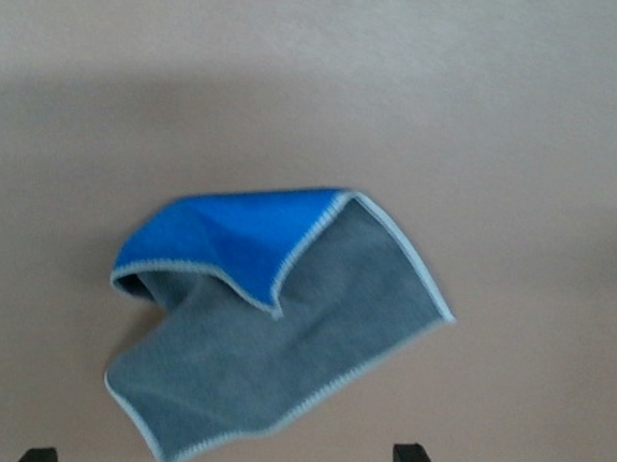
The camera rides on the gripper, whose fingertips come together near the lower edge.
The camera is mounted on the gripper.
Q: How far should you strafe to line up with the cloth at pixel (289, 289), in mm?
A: right: 28mm
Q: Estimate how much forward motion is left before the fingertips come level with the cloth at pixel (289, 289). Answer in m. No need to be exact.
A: 0.20m
